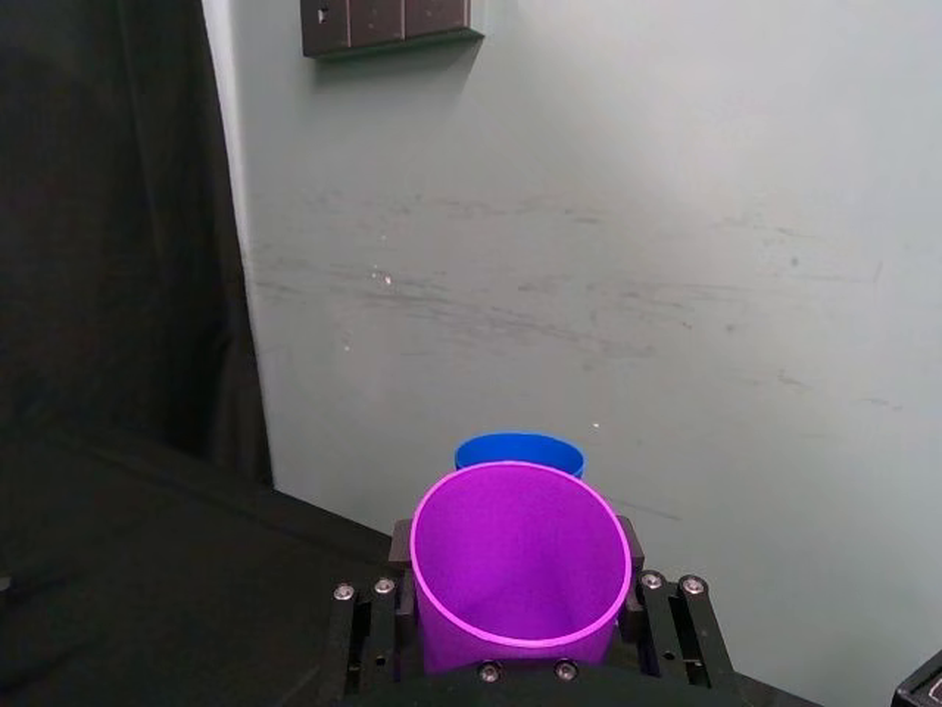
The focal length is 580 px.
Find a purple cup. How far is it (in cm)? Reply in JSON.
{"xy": [521, 558], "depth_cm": 17.0}
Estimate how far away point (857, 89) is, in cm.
48.9
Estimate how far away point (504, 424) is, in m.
0.767
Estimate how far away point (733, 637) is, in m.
0.659
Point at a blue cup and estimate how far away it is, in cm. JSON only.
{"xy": [532, 448], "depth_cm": 31.5}
